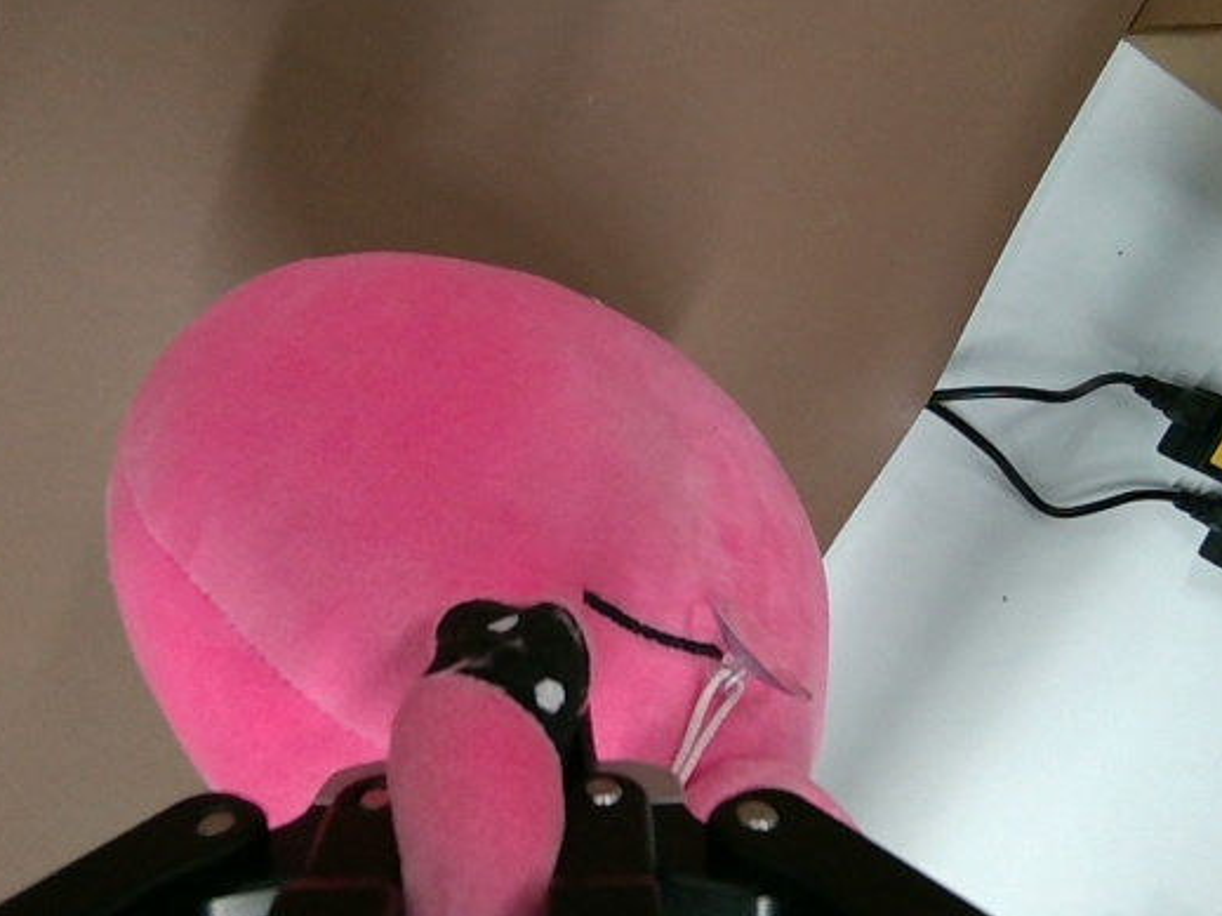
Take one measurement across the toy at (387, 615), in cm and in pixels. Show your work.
True size ≈ 12.4 cm
Opposite edges: (166, 713), (766, 450)
Size in pixels = √((766 − 166)² + (713 − 450)²) = 655 px
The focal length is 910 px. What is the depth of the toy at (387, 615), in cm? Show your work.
Distance = focal length × true size ÷ size in pixels = 910 × 12.4 ÷ 655 = 17.2 cm
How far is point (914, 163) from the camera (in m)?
0.436
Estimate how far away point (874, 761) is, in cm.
55.2
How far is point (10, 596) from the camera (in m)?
0.397
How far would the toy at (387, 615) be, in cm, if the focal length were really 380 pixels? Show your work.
Distance = focal length × true size ÷ size in pixels = 380 × 12.4 ÷ 655 = 7.2 cm
